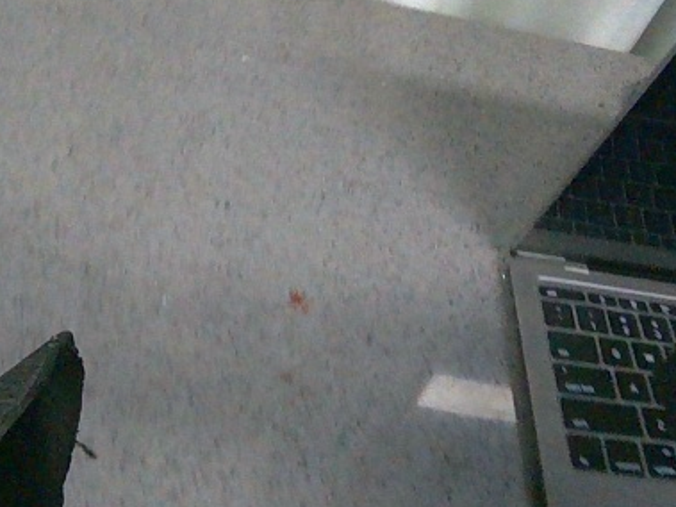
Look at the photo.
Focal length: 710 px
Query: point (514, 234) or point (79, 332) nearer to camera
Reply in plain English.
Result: Closer: point (79, 332)
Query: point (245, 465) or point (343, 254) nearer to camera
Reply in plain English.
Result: Closer: point (245, 465)
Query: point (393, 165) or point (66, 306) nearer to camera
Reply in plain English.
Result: Closer: point (66, 306)
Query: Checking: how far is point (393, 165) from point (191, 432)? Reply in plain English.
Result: Somewhere around 0.20 m.
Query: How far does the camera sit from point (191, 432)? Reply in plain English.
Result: Maybe 0.30 m.
